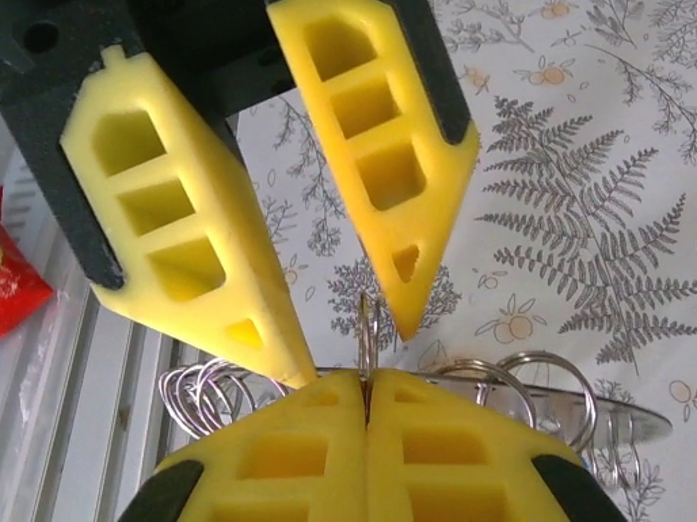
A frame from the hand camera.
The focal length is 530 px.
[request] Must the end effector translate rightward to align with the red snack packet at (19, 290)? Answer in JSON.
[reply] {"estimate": false}
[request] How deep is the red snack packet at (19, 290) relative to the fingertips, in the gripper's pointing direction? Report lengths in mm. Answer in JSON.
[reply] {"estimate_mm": 157}
